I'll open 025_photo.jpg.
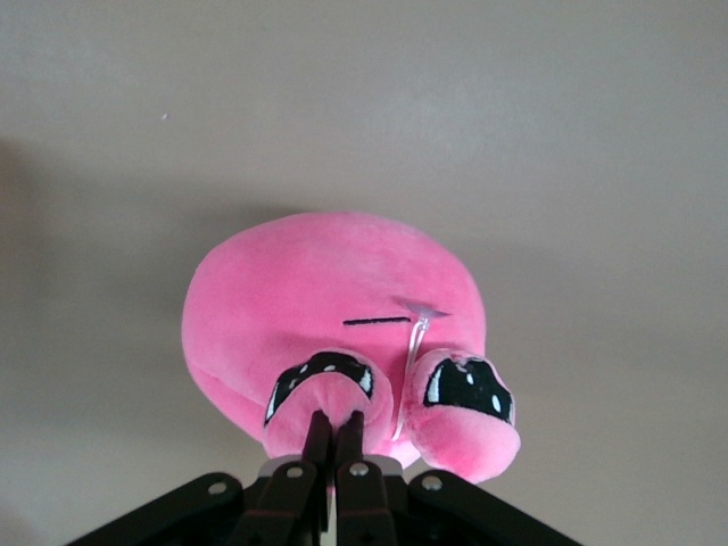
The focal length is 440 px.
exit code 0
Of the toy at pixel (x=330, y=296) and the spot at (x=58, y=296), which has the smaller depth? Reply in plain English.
Between the toy at pixel (x=330, y=296) and the spot at (x=58, y=296), the one that comes first in depth is the toy at pixel (x=330, y=296).
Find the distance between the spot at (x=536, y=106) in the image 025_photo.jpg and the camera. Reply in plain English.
The z-distance from the camera to the spot at (x=536, y=106) in the image 025_photo.jpg is 0.432 metres.
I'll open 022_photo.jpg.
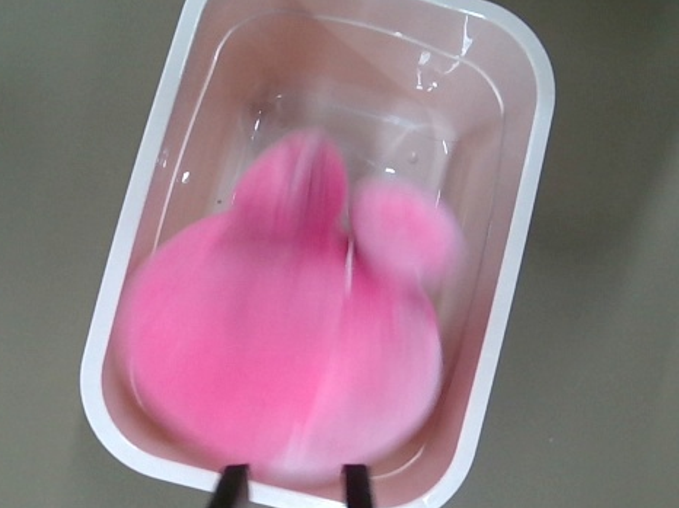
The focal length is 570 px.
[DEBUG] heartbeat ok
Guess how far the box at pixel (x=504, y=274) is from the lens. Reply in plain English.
The scene depth at the box at pixel (x=504, y=274) is 0.345 metres.
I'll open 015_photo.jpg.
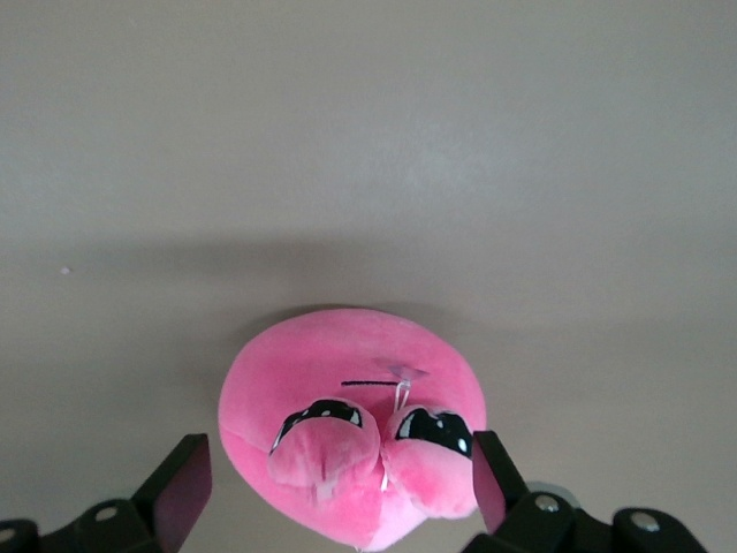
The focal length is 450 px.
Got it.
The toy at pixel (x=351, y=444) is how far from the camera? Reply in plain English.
The range from the camera to the toy at pixel (x=351, y=444) is 0.215 metres.
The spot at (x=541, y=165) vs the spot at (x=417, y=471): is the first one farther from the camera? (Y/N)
Y
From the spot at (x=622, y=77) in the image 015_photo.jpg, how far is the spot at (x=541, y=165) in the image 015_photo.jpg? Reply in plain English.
Measured point to point, the spot at (x=622, y=77) in the image 015_photo.jpg and the spot at (x=541, y=165) in the image 015_photo.jpg are 0.093 metres apart.
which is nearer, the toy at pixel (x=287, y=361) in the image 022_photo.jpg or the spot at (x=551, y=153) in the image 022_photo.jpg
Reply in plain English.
Measured from the camera, the closer of the toy at pixel (x=287, y=361) in the image 022_photo.jpg and the spot at (x=551, y=153) in the image 022_photo.jpg is the toy at pixel (x=287, y=361) in the image 022_photo.jpg.
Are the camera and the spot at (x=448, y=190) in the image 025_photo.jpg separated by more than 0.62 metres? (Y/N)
N
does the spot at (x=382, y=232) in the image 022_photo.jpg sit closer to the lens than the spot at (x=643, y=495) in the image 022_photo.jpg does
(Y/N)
Y
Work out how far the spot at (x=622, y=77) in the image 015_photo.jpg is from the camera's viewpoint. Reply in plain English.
The estimated depth of the spot at (x=622, y=77) in the image 015_photo.jpg from the camera is 0.354 metres.
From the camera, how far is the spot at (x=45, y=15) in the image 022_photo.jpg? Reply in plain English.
Seen from the camera, the spot at (x=45, y=15) in the image 022_photo.jpg lies at a depth of 0.481 metres.
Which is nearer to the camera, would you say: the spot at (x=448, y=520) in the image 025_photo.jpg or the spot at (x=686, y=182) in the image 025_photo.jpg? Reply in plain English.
Of the spot at (x=448, y=520) in the image 025_photo.jpg and the spot at (x=686, y=182) in the image 025_photo.jpg, the camera is closer to the spot at (x=448, y=520) in the image 025_photo.jpg.
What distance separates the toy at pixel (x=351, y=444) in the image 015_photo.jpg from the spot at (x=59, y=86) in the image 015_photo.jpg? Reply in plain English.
A string stretched from the toy at pixel (x=351, y=444) in the image 015_photo.jpg to the spot at (x=59, y=86) in the image 015_photo.jpg would measure 0.348 metres.
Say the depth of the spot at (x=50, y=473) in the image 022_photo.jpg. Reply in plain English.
The distance from the camera to the spot at (x=50, y=473) in the image 022_photo.jpg comes out to 0.438 metres.
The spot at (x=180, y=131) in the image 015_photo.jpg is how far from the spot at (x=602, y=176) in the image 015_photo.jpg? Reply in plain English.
Between the spot at (x=602, y=176) in the image 015_photo.jpg and the spot at (x=180, y=131) in the image 015_photo.jpg, the distance is 0.344 metres.
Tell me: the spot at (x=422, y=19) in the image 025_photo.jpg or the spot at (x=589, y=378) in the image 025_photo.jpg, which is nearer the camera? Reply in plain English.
Of the spot at (x=422, y=19) in the image 025_photo.jpg and the spot at (x=589, y=378) in the image 025_photo.jpg, the one in front from the camera's view is the spot at (x=422, y=19) in the image 025_photo.jpg.
